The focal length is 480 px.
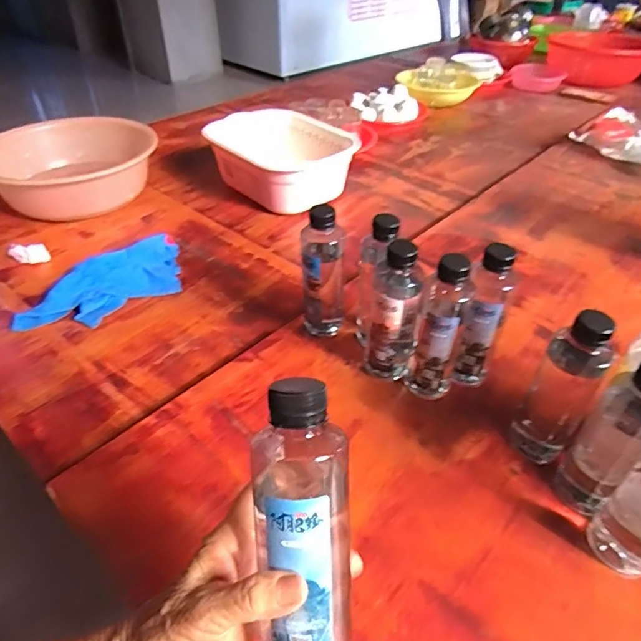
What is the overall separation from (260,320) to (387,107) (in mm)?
896

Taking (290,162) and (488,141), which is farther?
(488,141)

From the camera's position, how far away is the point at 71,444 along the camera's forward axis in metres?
0.540

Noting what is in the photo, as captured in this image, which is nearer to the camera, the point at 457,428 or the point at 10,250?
the point at 457,428

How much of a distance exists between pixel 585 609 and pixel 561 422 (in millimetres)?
160

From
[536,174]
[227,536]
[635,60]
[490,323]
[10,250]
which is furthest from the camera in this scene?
[635,60]

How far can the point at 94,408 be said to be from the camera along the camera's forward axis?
0.579 m

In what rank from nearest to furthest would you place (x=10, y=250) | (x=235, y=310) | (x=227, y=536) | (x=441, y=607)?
(x=227, y=536) → (x=441, y=607) → (x=235, y=310) → (x=10, y=250)

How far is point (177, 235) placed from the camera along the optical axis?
879 millimetres

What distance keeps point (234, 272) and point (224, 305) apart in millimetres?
89

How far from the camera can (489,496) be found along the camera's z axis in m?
0.476

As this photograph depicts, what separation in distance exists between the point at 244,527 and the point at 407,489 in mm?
241

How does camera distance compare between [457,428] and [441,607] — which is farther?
[457,428]

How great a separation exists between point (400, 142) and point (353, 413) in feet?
2.979

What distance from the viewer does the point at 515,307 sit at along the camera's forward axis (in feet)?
2.305

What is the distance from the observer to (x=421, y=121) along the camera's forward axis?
1.329 meters

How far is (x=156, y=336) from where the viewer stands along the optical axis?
26.64 inches

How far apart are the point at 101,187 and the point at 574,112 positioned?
132.4 cm

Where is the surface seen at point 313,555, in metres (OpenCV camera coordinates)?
(-0.004, 0.123, 0.251)

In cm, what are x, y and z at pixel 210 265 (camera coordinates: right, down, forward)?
(-18.5, -9.2, 81.0)

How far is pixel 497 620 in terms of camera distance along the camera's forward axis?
0.395 metres

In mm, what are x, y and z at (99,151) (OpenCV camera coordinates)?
(-490, -374, 1071)

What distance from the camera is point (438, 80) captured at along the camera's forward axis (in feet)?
4.773
